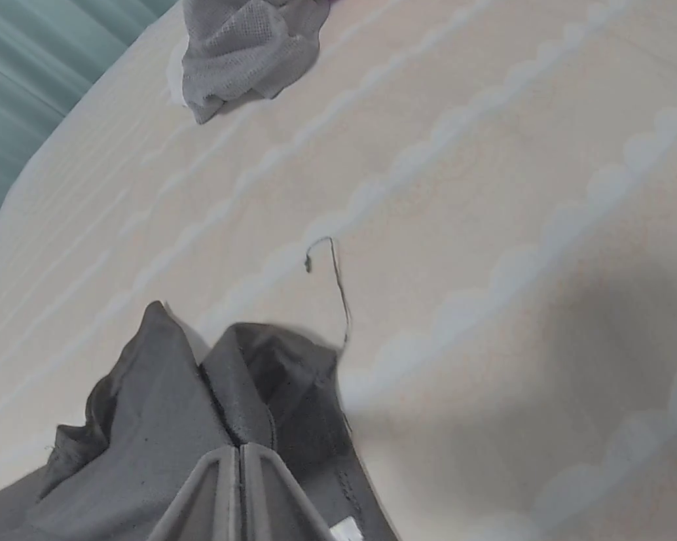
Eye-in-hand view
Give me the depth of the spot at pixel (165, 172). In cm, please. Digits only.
28.7
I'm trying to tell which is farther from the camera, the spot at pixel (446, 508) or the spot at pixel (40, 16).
spot at pixel (40, 16)
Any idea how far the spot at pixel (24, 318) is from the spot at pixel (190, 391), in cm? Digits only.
37.5
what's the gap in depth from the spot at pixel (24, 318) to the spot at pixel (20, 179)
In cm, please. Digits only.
52.2
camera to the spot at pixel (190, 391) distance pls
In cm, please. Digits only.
15.1
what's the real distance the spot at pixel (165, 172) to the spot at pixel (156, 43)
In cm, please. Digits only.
56.5
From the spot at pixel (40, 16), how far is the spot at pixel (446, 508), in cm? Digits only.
162.3
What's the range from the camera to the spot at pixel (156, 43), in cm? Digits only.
59.6
